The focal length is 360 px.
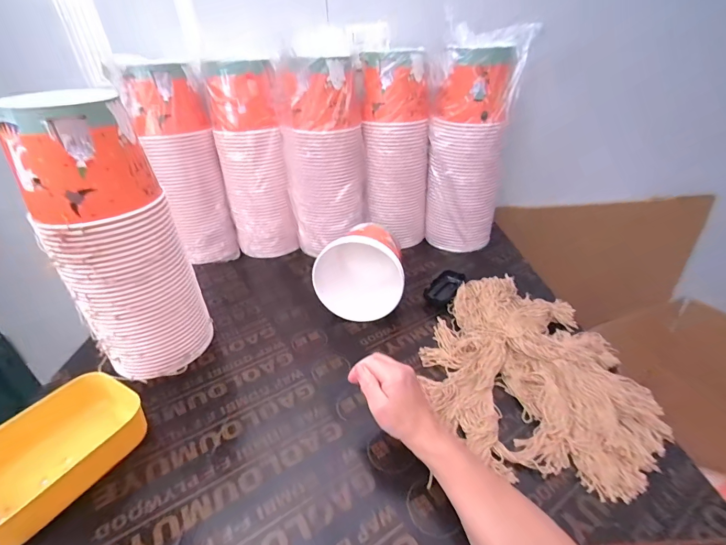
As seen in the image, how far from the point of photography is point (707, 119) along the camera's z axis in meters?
0.266

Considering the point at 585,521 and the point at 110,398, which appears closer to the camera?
the point at 585,521

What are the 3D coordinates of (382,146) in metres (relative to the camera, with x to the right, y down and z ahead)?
(0.043, -0.277, 0.782)

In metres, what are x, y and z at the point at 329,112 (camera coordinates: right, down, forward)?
(-0.067, -0.321, 0.716)

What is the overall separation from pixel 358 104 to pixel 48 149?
55.6cm

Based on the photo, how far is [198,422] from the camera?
50.7cm

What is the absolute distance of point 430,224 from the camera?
89.6cm

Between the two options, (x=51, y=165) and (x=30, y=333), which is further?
(x=30, y=333)

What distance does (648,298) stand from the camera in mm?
898

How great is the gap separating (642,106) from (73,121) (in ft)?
2.038

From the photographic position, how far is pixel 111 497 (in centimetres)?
42.7

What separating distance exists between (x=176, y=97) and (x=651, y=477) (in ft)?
3.240

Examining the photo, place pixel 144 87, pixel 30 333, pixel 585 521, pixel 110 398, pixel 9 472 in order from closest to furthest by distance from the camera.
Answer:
1. pixel 585 521
2. pixel 9 472
3. pixel 110 398
4. pixel 144 87
5. pixel 30 333

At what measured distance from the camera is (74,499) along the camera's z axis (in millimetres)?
423

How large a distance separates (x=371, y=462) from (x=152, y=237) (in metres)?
0.429

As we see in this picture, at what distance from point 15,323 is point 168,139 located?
1031 millimetres

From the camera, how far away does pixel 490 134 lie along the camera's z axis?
2.391 ft

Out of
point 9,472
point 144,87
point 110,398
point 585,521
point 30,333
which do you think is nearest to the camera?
point 585,521

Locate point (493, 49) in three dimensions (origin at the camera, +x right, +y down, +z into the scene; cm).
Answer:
(24.1, -41.3, 66.0)

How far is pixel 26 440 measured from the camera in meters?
0.452

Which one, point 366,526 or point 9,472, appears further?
point 9,472

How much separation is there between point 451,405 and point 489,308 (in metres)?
0.185

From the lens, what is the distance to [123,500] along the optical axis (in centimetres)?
42.3
